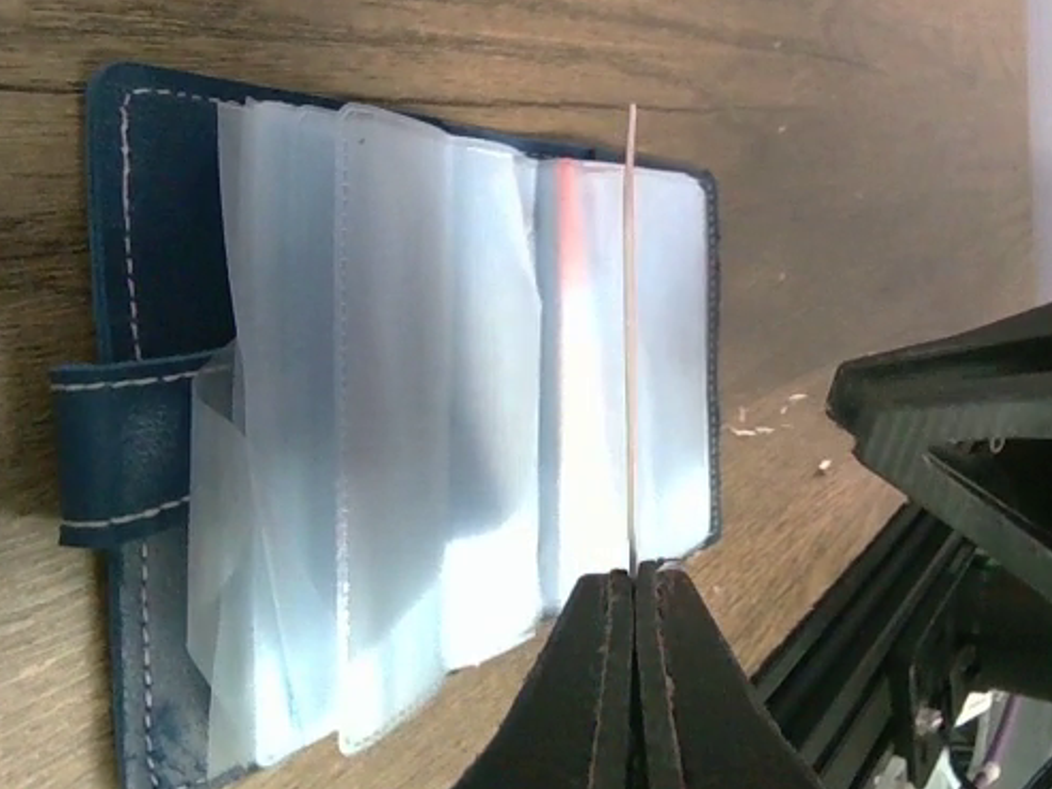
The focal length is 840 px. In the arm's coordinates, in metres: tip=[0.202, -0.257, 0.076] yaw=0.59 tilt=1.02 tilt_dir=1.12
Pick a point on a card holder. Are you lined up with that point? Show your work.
Card holder: at (131, 410)
Going straight down, the gripper lands at: (353, 552)
Offset right in the picture ≈ -0.031 m
Offset up in the picture ≈ 0.024 m
Picture right, in the arm's axes = (cos(yaw), sin(yaw)) = (cos(0.59), sin(0.59)) = (0.831, 0.556)
Picture up, in the arm's axes = (-sin(yaw), cos(yaw)) = (-0.556, 0.831)
Move = offset right * picture right + offset up * picture up = -0.031 * (0.831, 0.556) + 0.024 * (-0.556, 0.831) = (-0.039, 0.003) m
Target = tip + move = (0.202, -0.257) + (-0.039, 0.003) = (0.163, -0.254) m
Distance to move = sqrt((-0.039)^2 + 0.003^2) = 0.039 m
Lined up (within 0.02 m)? 0.039 >= 0.02, so no
